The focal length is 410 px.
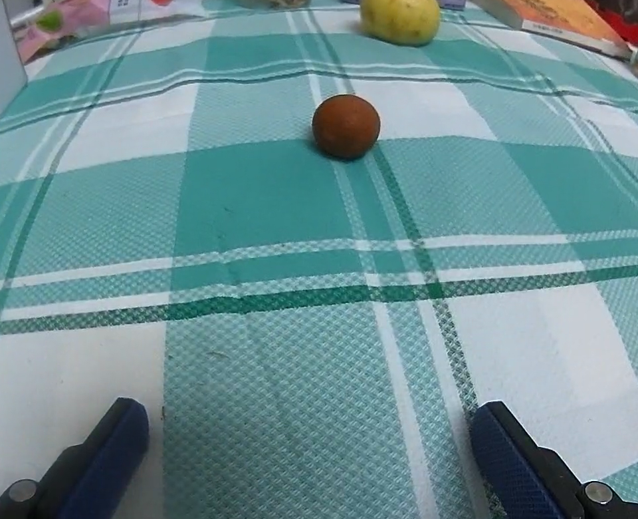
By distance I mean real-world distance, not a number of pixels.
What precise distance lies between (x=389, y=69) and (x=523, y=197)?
14.6 cm

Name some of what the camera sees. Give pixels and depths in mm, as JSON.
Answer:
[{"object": "larger yellow-green fruit", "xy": [399, 13], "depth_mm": 285}, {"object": "checked tablecloth", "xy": [313, 316], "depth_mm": 134}, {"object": "small reddish-brown fruit", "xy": [346, 126], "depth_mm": 179}]

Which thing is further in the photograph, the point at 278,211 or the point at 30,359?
the point at 278,211

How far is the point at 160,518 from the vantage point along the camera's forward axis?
0.293ft

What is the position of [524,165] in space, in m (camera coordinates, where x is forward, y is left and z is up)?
(0.200, -0.112, 0.053)

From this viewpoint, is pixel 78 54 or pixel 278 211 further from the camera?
pixel 78 54

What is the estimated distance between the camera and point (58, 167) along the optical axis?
192 millimetres

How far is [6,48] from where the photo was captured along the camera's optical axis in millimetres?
243

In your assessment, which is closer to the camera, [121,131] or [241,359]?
[241,359]

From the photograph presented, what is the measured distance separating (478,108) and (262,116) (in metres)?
0.137

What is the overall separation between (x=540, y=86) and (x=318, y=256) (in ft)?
0.867

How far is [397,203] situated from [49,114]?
250 mm

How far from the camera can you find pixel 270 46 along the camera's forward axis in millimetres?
295

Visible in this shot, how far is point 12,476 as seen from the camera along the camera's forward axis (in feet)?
0.296

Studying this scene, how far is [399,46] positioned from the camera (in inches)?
12.06

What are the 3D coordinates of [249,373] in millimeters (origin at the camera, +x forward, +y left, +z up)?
(120, 21, -34)

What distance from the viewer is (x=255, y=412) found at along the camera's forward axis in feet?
0.366

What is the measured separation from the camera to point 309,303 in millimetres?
137
